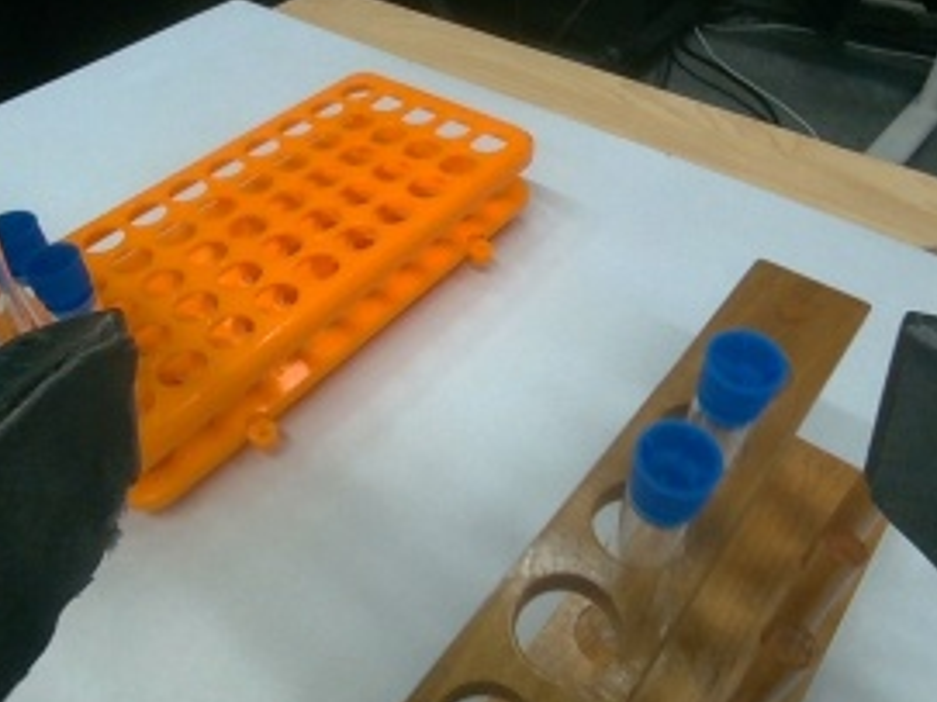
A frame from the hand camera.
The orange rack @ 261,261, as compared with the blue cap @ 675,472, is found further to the left in the image.
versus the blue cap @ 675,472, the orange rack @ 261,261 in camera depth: farther
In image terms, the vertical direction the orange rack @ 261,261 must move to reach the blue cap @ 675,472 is down.
